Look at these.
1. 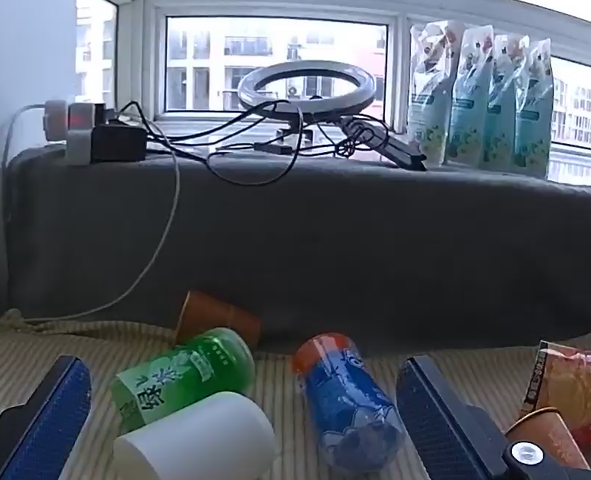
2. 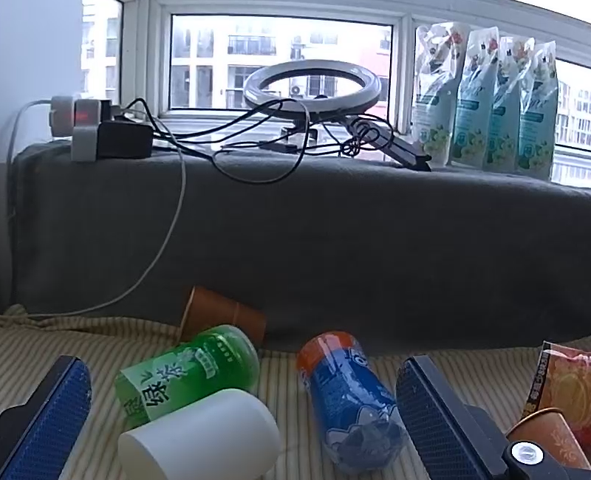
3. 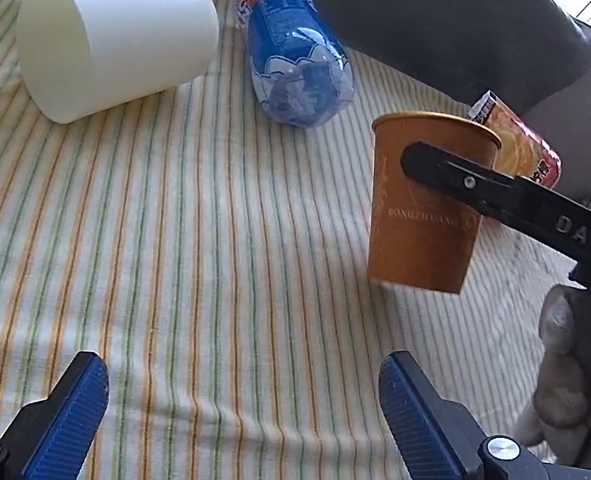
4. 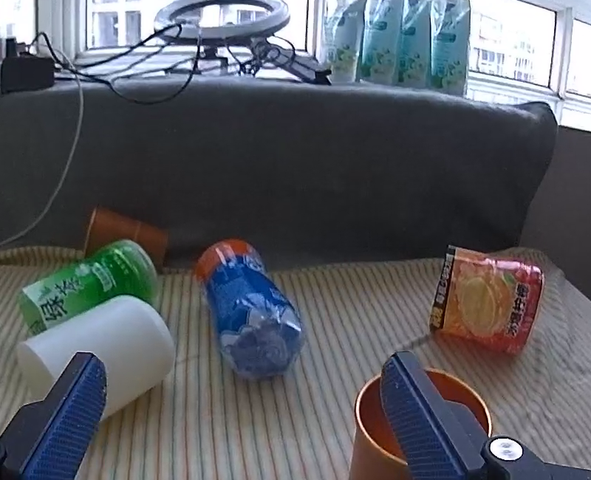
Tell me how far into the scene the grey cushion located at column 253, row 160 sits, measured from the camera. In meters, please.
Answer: Approximately 0.497m.
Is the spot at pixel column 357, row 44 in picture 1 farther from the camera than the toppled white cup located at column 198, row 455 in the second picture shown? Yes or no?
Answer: Yes.
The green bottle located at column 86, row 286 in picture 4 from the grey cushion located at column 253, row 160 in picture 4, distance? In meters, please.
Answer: Approximately 0.236m.
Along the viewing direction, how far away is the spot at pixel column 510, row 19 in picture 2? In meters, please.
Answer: Approximately 1.129m.
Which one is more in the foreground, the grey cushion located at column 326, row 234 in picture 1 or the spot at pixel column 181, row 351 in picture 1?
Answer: The spot at pixel column 181, row 351 in picture 1.
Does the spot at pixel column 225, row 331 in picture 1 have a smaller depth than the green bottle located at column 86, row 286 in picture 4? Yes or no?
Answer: No.
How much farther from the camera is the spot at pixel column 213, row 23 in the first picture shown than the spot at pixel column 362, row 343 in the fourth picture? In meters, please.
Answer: 0.775m.
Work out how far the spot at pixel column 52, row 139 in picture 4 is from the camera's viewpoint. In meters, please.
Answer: Approximately 0.442m.
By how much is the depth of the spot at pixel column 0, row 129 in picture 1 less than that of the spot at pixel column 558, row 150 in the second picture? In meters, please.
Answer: 0.773m.
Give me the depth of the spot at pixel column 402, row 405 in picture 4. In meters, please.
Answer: Approximately 0.100m.
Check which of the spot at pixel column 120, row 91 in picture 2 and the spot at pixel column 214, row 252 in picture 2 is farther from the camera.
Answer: The spot at pixel column 120, row 91 in picture 2.
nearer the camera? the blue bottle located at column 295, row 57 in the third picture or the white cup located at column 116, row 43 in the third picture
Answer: The white cup.
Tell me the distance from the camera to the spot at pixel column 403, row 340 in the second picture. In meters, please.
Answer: Approximately 0.535m.
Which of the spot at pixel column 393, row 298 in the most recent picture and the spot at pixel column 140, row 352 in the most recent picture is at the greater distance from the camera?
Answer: The spot at pixel column 393, row 298 in the most recent picture.
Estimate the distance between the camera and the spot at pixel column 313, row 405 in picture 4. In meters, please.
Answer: Approximately 0.321m.
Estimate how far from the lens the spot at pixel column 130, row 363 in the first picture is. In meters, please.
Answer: Approximately 0.432m.
